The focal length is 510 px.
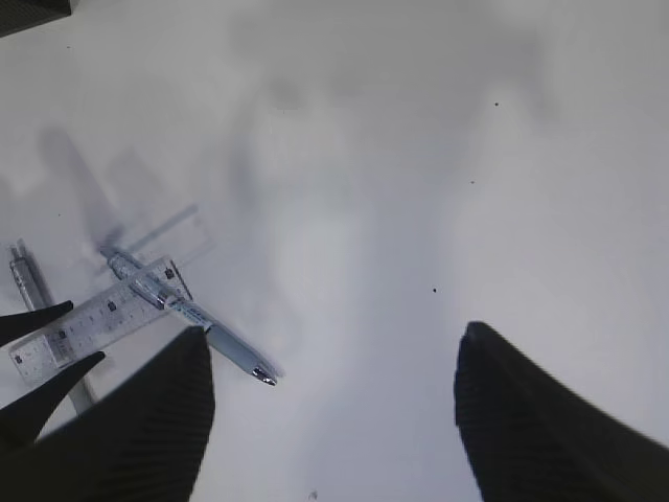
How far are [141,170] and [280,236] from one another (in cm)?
10.5

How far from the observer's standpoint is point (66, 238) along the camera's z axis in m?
0.364

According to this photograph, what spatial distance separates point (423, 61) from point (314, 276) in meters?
0.139

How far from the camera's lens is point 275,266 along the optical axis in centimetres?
32.2

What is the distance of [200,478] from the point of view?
36.4cm

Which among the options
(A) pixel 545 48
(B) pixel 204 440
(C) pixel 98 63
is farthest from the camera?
(C) pixel 98 63

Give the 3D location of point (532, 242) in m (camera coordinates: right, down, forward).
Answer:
(0.105, 0.006, 0.276)

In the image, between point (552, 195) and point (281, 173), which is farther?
point (281, 173)

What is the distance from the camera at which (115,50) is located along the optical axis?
12.97 inches

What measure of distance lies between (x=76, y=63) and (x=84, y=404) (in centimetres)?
23.9

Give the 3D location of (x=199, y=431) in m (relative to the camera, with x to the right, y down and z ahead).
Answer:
(-0.029, 0.042, 0.108)

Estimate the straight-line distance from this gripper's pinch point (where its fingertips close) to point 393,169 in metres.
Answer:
0.183

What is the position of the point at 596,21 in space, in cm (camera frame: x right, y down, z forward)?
(12.6, -10.2, 25.1)

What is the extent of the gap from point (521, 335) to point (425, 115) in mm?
132

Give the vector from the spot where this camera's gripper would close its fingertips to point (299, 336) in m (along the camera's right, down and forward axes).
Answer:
(-0.022, 0.041, 0.204)

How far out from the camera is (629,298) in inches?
10.50

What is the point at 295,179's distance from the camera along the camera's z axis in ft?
1.012

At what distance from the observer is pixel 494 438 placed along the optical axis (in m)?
0.097

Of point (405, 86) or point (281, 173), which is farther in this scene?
point (281, 173)

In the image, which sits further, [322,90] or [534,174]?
[322,90]

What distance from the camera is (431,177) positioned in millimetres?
286

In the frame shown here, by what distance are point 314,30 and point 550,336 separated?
21.4cm

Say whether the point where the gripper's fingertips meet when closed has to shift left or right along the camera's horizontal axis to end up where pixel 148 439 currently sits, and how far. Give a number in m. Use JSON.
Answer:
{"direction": "left", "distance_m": 0.029}

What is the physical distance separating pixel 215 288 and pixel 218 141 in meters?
0.095

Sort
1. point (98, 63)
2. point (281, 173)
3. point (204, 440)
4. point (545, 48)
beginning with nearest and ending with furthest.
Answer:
point (204, 440) < point (545, 48) < point (281, 173) < point (98, 63)

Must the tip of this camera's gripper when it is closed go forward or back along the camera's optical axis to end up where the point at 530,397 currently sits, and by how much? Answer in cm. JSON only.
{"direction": "back", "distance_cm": 3.6}

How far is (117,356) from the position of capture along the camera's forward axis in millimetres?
366
